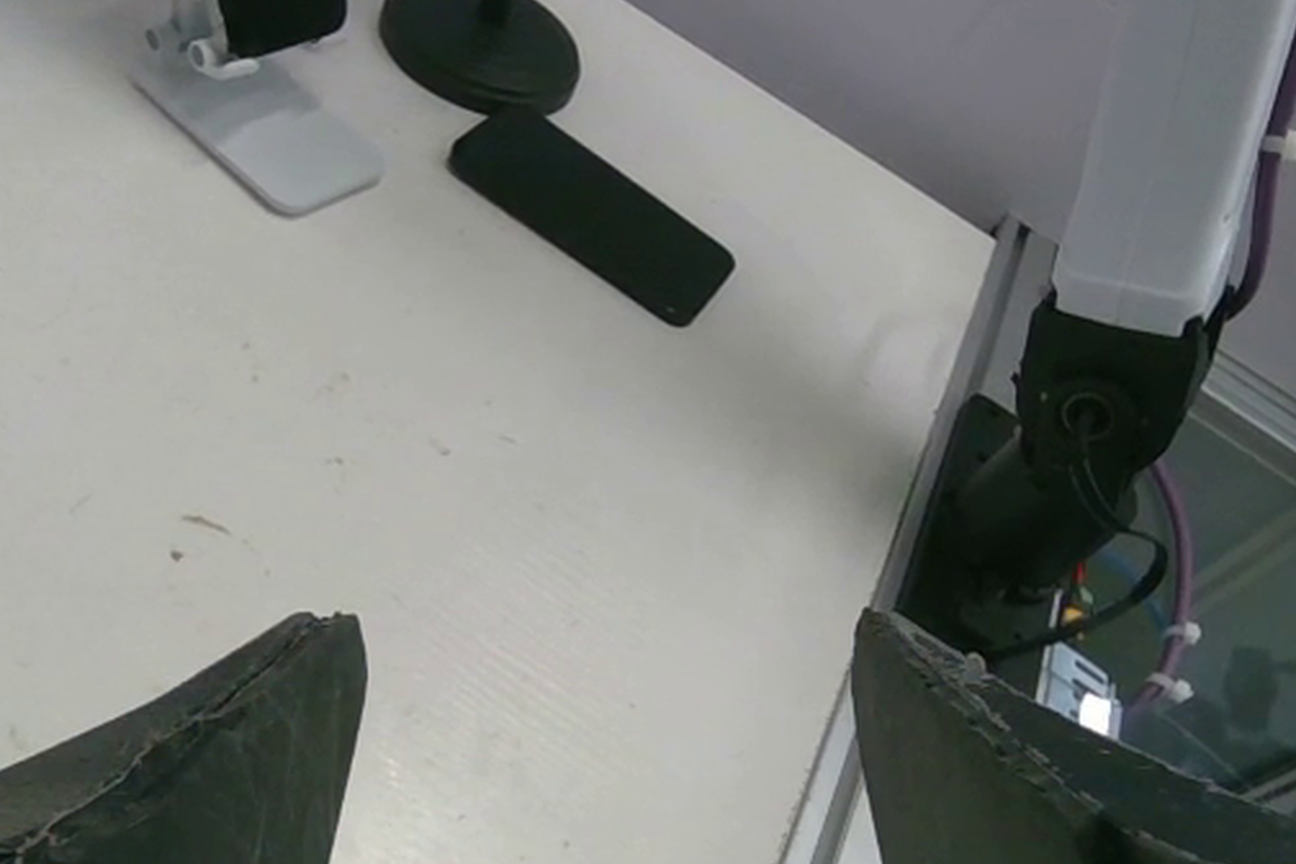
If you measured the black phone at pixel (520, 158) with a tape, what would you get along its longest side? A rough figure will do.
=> Around 145 millimeters
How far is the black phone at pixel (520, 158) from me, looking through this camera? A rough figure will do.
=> Around 561 millimeters
